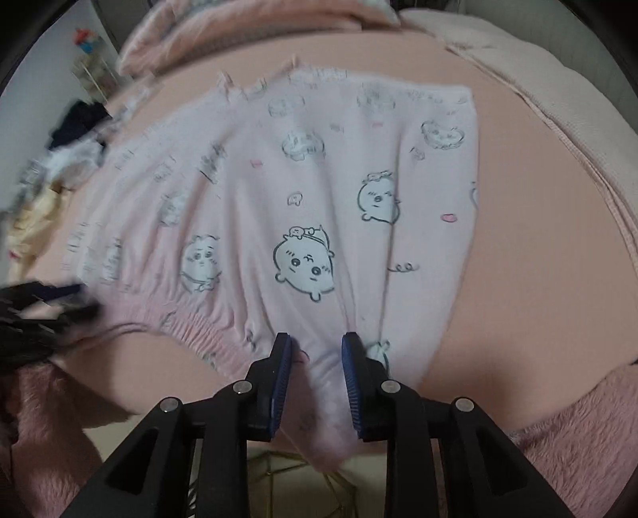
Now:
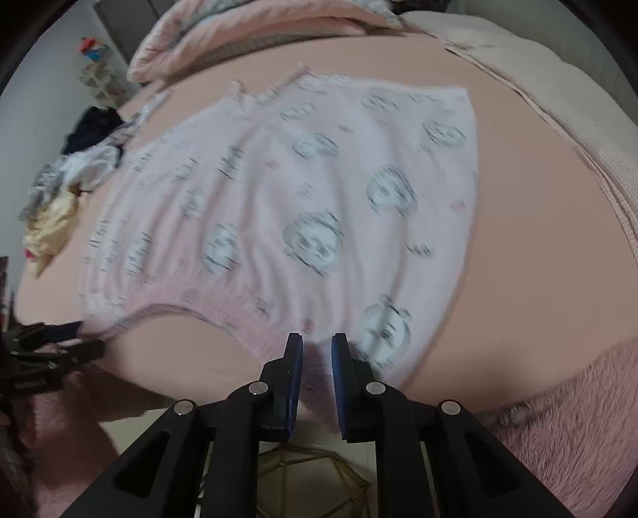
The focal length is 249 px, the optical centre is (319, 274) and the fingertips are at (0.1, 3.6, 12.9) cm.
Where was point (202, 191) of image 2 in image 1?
[181, 195]
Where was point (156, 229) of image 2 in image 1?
[132, 235]
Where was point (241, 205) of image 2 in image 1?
[222, 212]
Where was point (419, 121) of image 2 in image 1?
[417, 122]
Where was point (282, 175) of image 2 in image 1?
[266, 177]
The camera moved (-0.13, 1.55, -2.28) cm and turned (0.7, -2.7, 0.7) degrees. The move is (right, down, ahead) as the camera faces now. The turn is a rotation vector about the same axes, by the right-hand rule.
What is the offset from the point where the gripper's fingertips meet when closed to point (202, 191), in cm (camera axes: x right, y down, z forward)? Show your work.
Match in image 1: (181, 195)
Lens distortion: too large to triangulate
Depth ≈ 21.2 cm
Right of the camera ≈ -11.3 cm
Down from the camera ≈ -7.9 cm
From the fingertips = (right, down, depth) − fingertips = (-11.3, -7.9, 21.2) − (0.1, 3.6, 12.9) = (-11.4, -11.5, 8.3) cm
Is that point where the fingertips would close? no
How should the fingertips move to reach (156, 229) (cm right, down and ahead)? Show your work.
Match in image 1: (132, 235)
Lens distortion: too large to triangulate
Depth ≈ 21.2 cm
Right of the camera ≈ -16.7 cm
Down from the camera ≈ -4.6 cm
From the fingertips = (right, down, depth) − fingertips = (-16.7, -4.6, 21.2) − (0.1, 3.6, 12.9) = (-16.8, -8.2, 8.3) cm
Is that point where the fingertips would close? no
